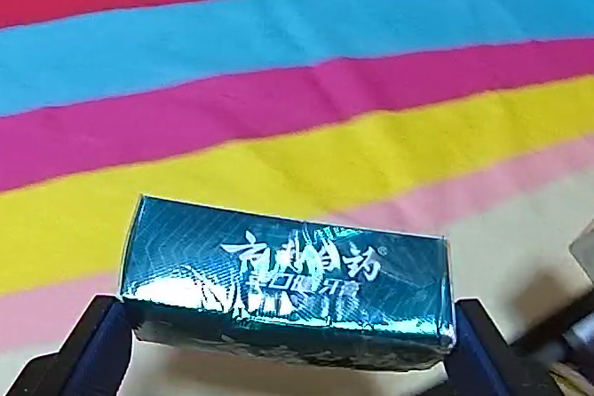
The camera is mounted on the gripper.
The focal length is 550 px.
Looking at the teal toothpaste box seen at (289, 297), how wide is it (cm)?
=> 3.0 centimeters
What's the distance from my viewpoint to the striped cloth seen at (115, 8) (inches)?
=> 11.3 inches
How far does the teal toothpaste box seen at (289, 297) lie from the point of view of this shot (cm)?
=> 10.3 centimeters
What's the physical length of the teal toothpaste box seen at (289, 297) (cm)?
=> 6.7 centimeters
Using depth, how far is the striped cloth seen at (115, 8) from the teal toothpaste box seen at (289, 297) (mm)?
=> 233 millimeters
